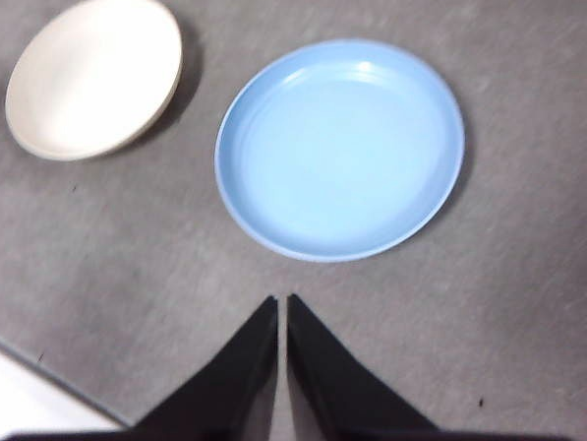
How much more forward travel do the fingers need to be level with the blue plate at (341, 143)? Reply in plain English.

The blue plate at (341, 143): 10.7 in.

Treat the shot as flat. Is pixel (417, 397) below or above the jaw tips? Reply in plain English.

Pixel (417, 397) appears below the jaw tips in the shot.

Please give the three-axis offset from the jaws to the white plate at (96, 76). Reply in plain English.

To get to the white plate at (96, 76): 7.7 in left, 1.0 in up and 15.4 in forward.

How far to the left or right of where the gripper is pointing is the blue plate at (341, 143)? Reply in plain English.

Close to 2.1 in right.

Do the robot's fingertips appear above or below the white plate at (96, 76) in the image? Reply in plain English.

The robot's fingertips appear below the white plate at (96, 76) in the image.

